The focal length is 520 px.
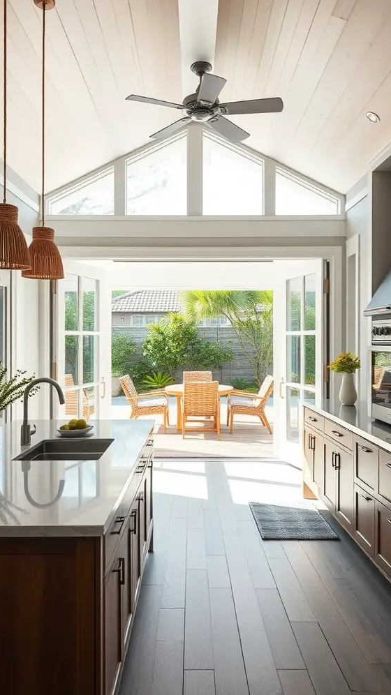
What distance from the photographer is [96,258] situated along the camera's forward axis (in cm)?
480

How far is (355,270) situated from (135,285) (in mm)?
3408

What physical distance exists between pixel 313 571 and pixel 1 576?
2099mm

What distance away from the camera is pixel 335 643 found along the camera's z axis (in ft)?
7.41

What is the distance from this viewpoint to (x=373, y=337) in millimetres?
3334

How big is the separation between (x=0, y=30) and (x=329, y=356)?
352 cm

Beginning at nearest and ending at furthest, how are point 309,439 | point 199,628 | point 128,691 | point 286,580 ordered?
point 128,691, point 199,628, point 286,580, point 309,439

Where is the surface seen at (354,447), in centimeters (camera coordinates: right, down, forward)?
(92, 58, 302)

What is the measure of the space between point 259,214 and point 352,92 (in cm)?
158

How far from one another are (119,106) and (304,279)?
2.32 metres

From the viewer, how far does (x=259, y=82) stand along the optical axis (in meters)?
3.78

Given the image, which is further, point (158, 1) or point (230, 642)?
point (158, 1)

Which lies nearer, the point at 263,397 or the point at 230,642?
the point at 230,642

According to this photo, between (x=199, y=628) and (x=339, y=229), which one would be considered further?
(x=339, y=229)

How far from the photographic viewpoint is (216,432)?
7.64 m

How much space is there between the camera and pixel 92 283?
5315 millimetres

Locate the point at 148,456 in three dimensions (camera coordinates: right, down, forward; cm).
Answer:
(-26, 60, 290)

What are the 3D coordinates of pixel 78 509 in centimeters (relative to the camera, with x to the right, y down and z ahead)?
(-34, 47, 151)

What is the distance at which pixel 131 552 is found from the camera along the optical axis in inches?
84.4

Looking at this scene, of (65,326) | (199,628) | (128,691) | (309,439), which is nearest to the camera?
(128,691)

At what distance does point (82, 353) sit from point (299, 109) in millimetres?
2898

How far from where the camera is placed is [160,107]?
13.7 ft

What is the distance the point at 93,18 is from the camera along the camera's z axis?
9.44ft
